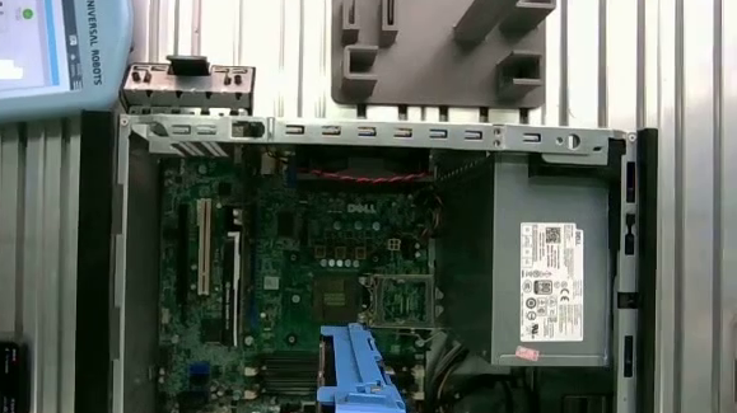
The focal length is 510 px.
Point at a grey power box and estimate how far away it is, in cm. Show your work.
Pixel: (554, 267)
Edges: (525, 156), (525, 365)
Span in pixels = 365 − 156 = 209 px
True span ≈ 13.6 cm
Distance from the camera = focal length × true span ÷ span in pixels = 510 × 13.6 ÷ 209 = 33.2 cm
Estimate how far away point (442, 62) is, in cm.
47.7
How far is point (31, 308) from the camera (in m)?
0.47
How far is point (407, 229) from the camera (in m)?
0.47
